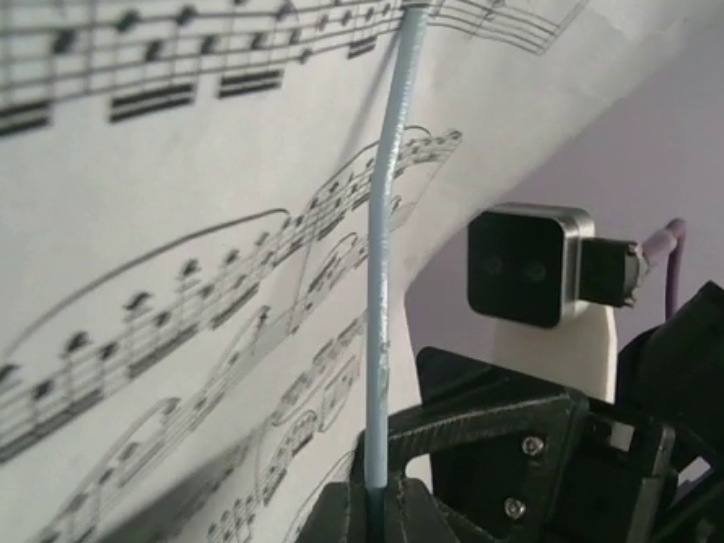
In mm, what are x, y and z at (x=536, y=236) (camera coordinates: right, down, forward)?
(63, -13, 230)

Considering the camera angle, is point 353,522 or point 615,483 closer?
point 353,522

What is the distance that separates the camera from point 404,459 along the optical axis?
0.175 metres

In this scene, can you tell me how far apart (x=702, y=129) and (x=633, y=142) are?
6.1 cm

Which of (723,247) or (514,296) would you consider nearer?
(514,296)

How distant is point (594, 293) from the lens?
22.8 centimetres

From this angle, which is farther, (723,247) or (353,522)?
(723,247)

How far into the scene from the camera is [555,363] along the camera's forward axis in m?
0.239

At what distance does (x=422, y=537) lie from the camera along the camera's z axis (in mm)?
71

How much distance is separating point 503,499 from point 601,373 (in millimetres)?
60

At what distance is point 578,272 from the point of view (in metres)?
0.230

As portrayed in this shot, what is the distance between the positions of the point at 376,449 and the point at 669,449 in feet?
0.492

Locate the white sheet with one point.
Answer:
(88, 296)

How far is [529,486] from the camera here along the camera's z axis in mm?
201

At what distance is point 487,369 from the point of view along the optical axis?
0.229 metres

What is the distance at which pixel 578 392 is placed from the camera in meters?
0.210

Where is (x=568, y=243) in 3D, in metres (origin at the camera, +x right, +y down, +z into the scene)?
(0.073, -0.010, 0.223)

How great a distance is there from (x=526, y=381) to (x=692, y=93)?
50.0 cm
